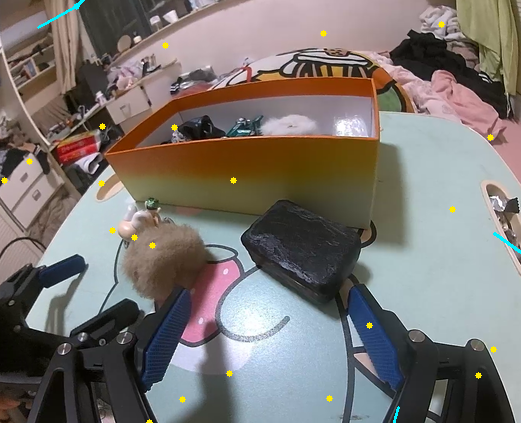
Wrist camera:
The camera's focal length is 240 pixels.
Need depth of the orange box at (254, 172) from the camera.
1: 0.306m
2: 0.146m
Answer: 2
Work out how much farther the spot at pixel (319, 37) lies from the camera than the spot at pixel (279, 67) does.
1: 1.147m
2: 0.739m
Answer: 2
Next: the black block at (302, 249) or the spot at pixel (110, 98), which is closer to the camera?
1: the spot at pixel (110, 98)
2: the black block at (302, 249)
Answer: 2
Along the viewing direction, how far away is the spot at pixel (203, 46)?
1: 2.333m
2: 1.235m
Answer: 2
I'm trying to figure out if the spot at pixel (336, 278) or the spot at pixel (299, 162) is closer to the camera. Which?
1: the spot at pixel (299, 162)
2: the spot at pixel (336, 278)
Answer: 2
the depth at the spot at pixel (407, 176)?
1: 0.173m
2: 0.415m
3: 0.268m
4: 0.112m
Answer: 1
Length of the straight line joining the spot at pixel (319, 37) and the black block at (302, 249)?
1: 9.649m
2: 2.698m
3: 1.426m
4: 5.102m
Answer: 3
